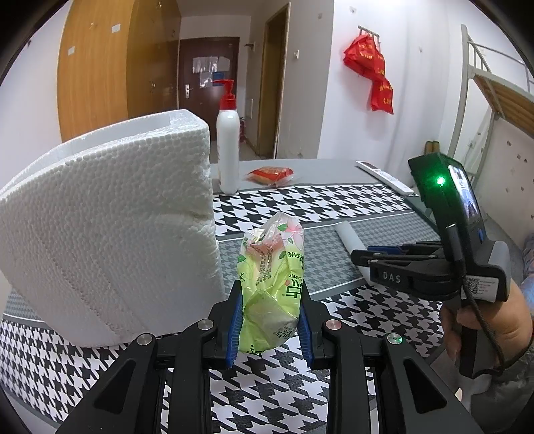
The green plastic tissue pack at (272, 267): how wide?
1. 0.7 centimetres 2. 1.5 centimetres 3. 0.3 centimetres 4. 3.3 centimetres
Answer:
4
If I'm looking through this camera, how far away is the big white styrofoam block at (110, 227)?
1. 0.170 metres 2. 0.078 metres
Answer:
2
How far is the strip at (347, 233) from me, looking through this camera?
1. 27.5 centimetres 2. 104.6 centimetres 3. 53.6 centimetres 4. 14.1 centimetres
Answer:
1
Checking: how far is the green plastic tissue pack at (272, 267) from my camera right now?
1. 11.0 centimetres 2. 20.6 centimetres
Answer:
1
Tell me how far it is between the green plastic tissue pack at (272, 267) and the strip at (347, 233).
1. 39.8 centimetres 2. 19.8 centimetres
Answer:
2
